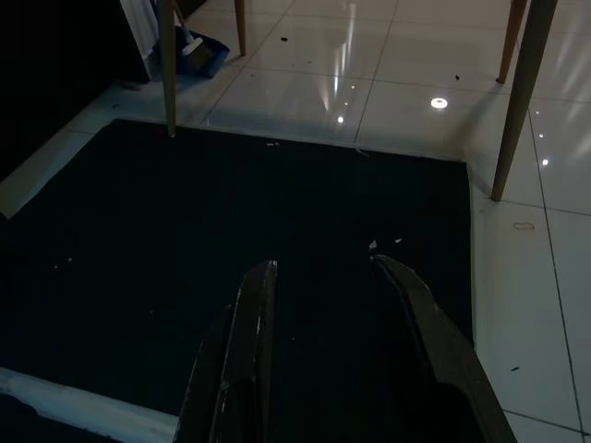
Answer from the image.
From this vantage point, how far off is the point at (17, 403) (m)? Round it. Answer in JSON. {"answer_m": 0.79}
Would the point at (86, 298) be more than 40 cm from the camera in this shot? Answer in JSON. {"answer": true}
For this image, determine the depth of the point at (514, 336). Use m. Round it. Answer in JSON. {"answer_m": 0.79}
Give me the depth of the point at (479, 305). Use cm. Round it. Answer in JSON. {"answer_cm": 84}
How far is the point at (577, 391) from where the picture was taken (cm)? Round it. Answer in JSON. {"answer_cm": 73}
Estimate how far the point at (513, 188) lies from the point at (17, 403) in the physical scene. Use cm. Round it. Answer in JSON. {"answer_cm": 129}
